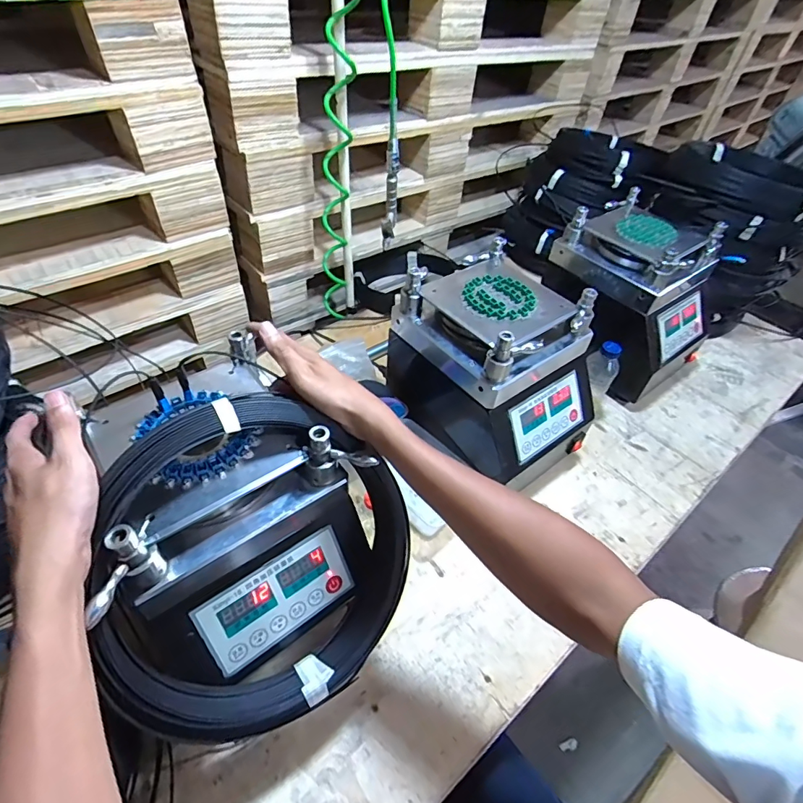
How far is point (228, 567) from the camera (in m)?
0.406
